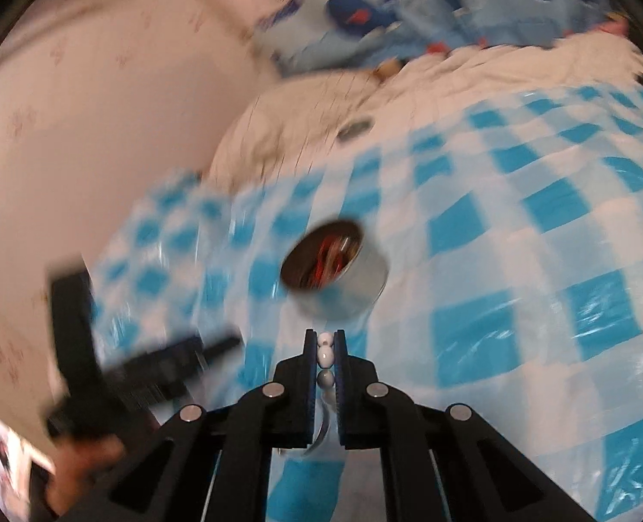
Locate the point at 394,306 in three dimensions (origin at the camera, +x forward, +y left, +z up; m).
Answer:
(0.197, -0.056, -0.035)

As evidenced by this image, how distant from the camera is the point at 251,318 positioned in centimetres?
29.3

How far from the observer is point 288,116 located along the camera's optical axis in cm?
81.1

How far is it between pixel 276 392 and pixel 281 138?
2.751 ft

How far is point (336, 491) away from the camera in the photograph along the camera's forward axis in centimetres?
11.6

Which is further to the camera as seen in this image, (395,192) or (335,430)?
(395,192)

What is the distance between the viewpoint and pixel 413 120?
0.483m

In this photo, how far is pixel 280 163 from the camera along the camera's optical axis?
0.757 metres

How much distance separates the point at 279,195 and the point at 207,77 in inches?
40.03

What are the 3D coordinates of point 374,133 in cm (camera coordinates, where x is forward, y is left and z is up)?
(53.0, -11.6, 28.2)

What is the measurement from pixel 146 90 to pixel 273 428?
1.200 meters

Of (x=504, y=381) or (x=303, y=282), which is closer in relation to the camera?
(x=504, y=381)

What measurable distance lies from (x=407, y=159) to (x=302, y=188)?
20.1 cm

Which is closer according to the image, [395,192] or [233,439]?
[233,439]

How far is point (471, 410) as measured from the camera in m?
0.063

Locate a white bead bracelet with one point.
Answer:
[325, 355]

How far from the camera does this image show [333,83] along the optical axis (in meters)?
0.825

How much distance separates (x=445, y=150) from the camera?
0.308 metres

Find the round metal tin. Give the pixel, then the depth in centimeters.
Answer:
(337, 281), 20.4 centimeters
